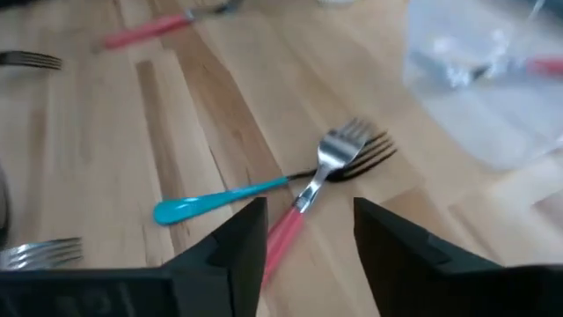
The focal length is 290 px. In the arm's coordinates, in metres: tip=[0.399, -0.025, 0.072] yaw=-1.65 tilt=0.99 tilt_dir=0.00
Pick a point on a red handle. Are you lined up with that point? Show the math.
Red handle: at (171, 22)
Spot straight below the gripper: (318, 268)
Offset right in the image ≈ -0.155 m
Offset up in the image ≈ 0.278 m
Image right, in the arm's axes = (cos(yaw), sin(yaw)) = (cos(-1.65), sin(-1.65)) = (-0.079, -0.997)
Image up, in the arm's axes = (-sin(yaw), cos(yaw)) = (0.997, -0.079)
Move = offset right × image right + offset up × image up = -0.155 × (-0.079, -0.997) + 0.278 × (0.997, -0.079) = (0.289, 0.133) m
New position = tip + move = (0.399, -0.025) + (0.289, 0.133) = (0.688, 0.108) m
Length of the move = √(0.289² + 0.133²) = 0.318 m
Lined up (within 0.02 m)? 0.318 ≥ 0.02, so no
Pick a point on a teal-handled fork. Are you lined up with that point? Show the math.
Teal-handled fork: at (174, 210)
Spot straight below the gripper: (318, 268)
Offset right in the image ≈ -0.097 m
Offset up in the image ≈ 0.039 m
Image right, in the arm's axes = (cos(yaw), sin(yaw)) = (cos(-1.65), sin(-1.65)) = (-0.079, -0.997)
Image up, in the arm's axes = (-sin(yaw), cos(yaw)) = (0.997, -0.079)
Move = offset right × image right + offset up × image up = -0.097 × (-0.079, -0.997) + 0.039 × (0.997, -0.079) = (0.047, 0.094) m
New position = tip + move = (0.399, -0.025) + (0.047, 0.094) = (0.446, 0.069) m
Length of the move = √(0.047² + 0.094²) = 0.105 m
Lined up (within 0.02 m)? 0.105 ≥ 0.02, so no
